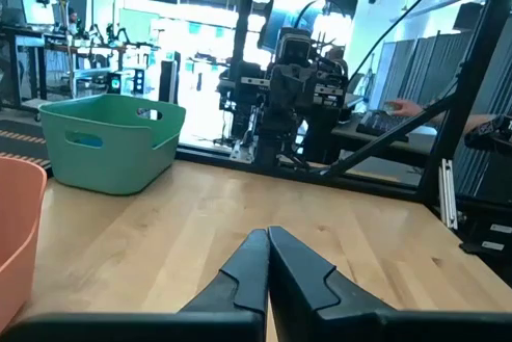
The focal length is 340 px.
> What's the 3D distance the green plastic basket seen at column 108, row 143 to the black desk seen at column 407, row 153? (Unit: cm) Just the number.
92.3
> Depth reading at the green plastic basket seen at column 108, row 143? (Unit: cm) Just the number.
49.7
